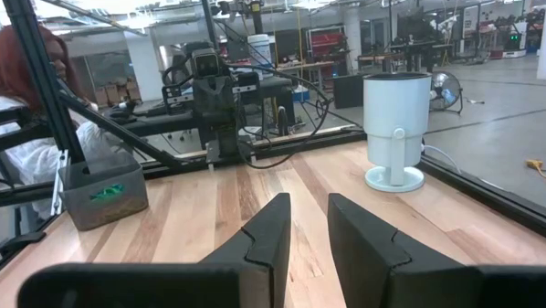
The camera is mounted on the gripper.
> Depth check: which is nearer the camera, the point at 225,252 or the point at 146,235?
point at 225,252
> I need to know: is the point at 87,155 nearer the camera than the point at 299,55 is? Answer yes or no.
Yes
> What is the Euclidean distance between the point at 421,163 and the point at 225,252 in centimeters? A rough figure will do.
59
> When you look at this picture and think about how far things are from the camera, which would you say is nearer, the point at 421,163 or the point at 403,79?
point at 403,79
